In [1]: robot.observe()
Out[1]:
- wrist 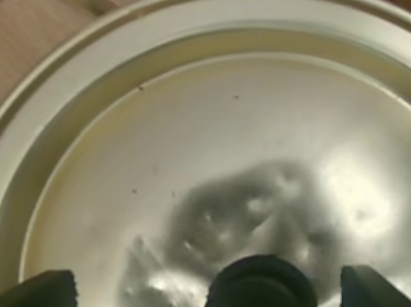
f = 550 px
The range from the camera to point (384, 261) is 137mm.
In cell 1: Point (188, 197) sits 145mm from the camera.
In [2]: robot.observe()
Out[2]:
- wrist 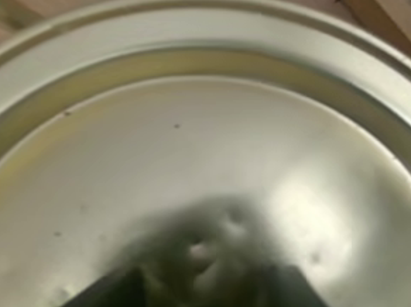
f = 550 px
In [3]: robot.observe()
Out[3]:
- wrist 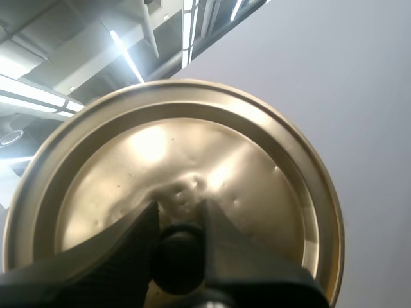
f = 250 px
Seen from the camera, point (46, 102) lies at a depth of 618mm.
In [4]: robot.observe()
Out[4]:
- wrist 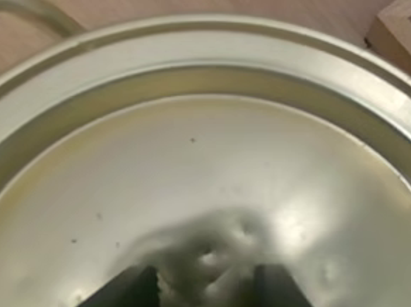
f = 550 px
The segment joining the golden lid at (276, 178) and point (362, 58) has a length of 36mm.
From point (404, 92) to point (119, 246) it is 80mm.
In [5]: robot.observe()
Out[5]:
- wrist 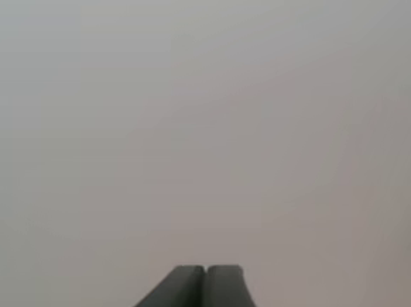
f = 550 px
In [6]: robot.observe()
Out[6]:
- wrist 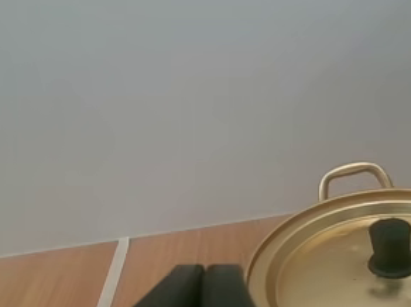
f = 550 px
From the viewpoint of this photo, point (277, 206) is 518mm away.
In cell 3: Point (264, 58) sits 424mm from the camera.
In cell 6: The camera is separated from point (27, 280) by 509mm.
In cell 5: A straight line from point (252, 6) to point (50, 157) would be 223mm long.
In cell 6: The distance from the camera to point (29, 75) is 479mm.
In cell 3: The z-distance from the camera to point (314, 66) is 436mm.
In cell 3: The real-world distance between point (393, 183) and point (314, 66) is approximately 268mm.
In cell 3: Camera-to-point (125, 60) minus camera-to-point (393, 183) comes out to 269mm.
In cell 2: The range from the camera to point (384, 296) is 127mm.
